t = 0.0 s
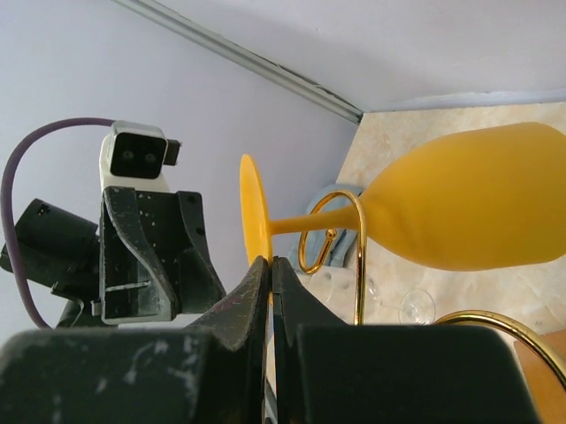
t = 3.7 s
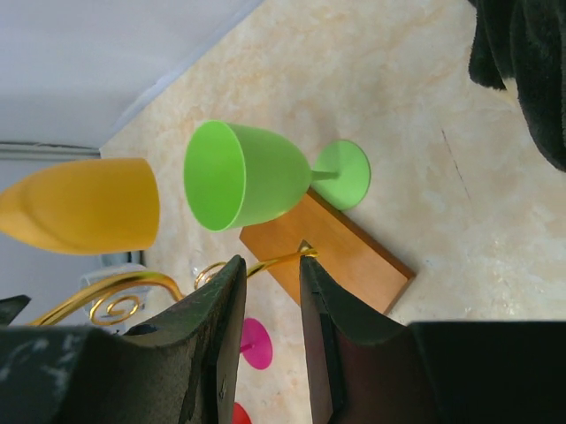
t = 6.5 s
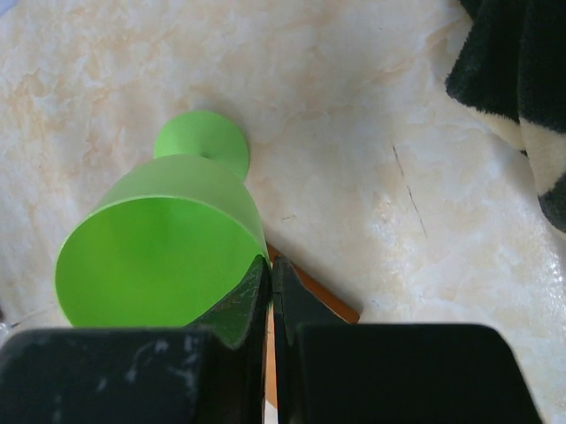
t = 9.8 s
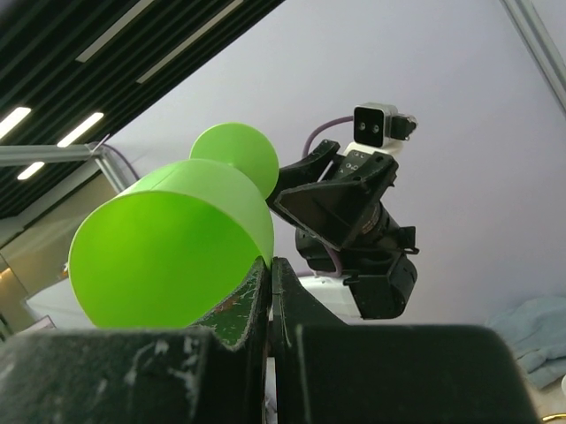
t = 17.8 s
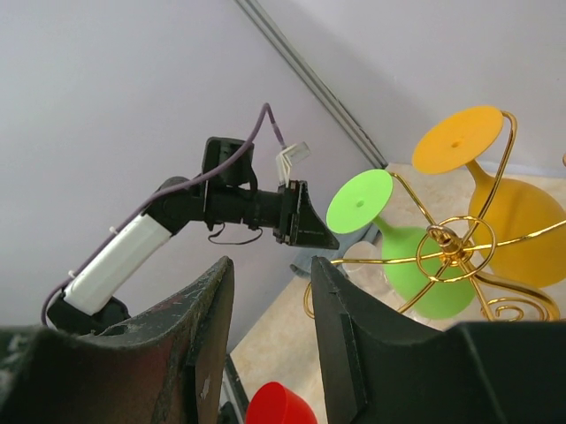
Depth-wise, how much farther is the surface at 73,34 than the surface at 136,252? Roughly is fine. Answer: 23cm
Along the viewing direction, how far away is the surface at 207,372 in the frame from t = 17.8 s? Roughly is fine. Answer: 9cm
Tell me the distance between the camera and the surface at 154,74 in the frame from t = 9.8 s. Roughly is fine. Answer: 317cm
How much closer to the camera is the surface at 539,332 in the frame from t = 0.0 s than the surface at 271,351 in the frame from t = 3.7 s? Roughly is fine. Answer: 10cm
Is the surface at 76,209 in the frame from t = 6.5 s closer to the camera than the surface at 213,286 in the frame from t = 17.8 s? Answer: no
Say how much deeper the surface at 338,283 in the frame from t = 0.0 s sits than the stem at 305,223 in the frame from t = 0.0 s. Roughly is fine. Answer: 30cm
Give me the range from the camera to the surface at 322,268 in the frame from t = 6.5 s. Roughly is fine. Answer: 28cm
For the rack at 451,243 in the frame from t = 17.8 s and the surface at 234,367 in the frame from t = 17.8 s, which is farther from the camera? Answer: the surface at 234,367 in the frame from t = 17.8 s
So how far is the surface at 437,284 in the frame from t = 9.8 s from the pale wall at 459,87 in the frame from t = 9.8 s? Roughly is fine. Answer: 47cm
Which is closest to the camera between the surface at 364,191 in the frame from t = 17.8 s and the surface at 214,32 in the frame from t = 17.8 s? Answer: the surface at 364,191 in the frame from t = 17.8 s
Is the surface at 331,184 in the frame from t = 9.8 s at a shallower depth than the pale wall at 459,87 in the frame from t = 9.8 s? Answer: yes
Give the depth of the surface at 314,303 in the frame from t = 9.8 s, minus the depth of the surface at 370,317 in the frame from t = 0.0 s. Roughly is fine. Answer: -51cm
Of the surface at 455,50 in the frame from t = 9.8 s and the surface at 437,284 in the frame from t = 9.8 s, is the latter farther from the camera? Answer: yes
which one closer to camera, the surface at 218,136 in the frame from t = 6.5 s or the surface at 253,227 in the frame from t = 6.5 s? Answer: the surface at 253,227 in the frame from t = 6.5 s
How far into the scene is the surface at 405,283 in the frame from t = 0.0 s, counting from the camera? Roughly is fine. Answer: 56cm
